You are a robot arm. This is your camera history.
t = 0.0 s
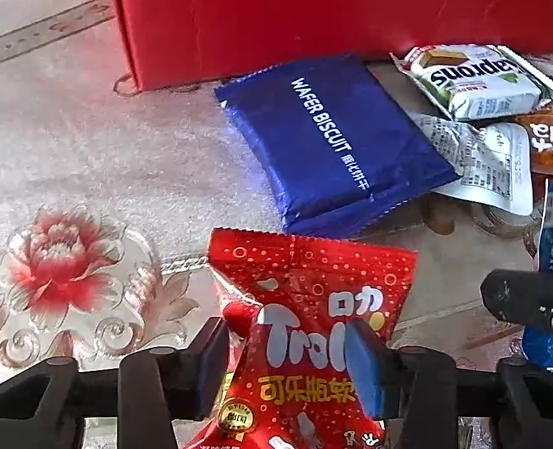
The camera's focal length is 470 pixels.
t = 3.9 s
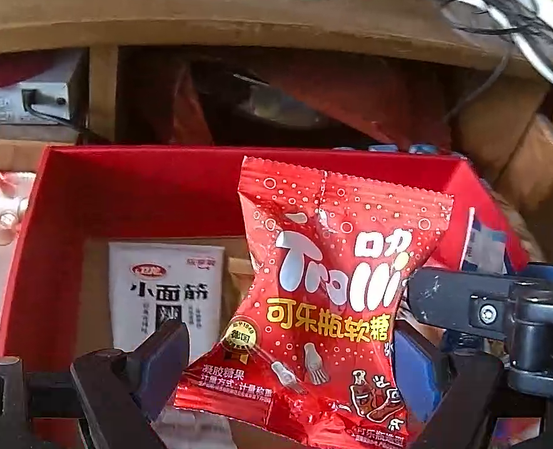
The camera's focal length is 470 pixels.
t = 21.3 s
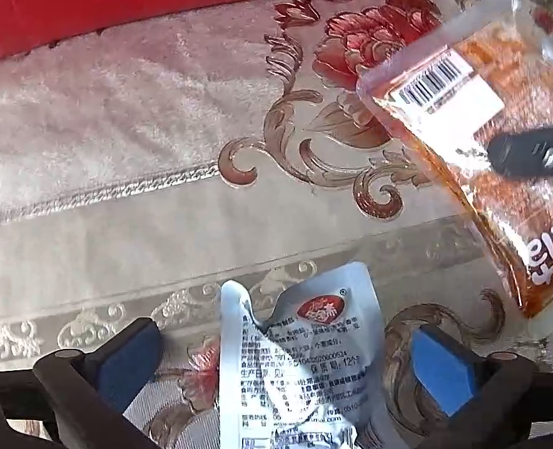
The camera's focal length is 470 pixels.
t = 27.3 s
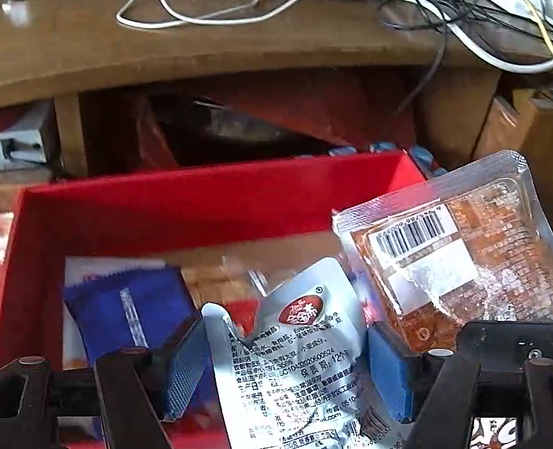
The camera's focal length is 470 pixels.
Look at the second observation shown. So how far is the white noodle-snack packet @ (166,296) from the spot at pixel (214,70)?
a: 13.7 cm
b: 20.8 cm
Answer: b
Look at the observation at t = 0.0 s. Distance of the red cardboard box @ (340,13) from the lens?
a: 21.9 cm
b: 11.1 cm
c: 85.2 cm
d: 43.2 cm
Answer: a
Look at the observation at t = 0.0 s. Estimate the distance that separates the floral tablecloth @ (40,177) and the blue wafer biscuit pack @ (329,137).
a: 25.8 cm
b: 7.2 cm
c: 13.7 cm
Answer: c
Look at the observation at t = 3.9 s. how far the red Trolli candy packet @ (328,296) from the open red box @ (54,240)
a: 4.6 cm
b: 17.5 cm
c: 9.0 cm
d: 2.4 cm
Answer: b
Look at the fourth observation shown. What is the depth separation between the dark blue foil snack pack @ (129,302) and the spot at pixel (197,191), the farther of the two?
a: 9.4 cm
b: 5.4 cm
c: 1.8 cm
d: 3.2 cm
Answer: b
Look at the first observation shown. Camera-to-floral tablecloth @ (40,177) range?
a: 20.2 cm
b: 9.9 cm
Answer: a
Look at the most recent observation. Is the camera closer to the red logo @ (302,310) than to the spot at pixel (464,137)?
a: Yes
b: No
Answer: a
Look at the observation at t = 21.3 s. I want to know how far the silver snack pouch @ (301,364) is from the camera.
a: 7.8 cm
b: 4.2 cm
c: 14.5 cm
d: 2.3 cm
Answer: c
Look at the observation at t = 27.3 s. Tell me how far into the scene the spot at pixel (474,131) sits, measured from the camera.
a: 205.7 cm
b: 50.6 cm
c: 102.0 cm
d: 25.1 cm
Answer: b
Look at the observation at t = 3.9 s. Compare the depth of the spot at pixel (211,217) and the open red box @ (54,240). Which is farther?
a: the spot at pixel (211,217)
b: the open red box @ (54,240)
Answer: a
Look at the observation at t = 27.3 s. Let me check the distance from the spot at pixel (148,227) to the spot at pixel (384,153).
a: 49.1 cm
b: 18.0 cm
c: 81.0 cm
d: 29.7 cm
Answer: b
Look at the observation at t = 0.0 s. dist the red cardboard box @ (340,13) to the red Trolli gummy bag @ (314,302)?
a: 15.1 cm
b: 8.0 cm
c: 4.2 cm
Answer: a
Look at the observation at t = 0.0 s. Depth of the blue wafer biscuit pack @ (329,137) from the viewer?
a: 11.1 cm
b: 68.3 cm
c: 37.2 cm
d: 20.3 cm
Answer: d
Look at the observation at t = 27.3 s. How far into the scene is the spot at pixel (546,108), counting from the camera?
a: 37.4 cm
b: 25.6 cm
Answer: a
